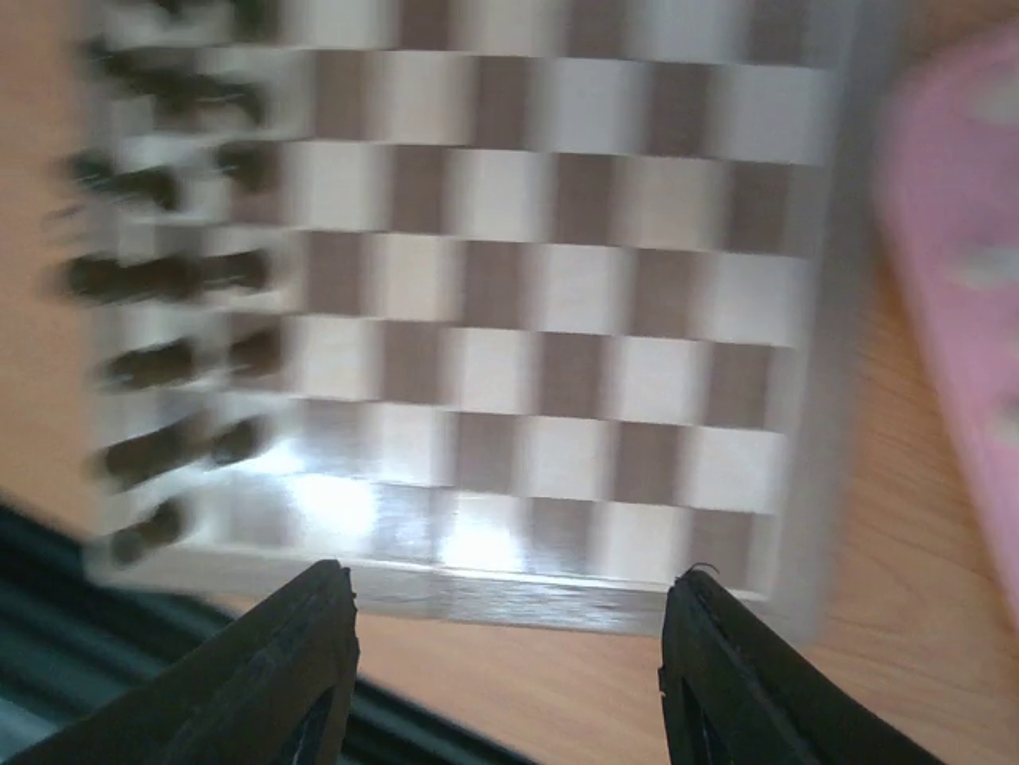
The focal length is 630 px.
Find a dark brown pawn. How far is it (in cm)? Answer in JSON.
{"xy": [164, 526], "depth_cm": 23.1}
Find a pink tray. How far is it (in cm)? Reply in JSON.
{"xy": [949, 174], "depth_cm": 22.3}
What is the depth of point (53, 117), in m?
0.25
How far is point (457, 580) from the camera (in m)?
0.24
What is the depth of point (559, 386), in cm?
22.4
